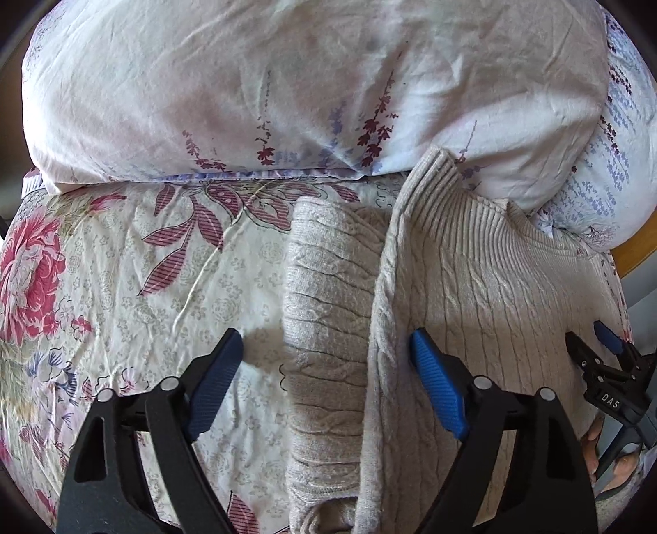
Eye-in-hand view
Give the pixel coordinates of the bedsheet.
123,267
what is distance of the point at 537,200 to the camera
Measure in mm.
About 164 mm.
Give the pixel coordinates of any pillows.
246,82
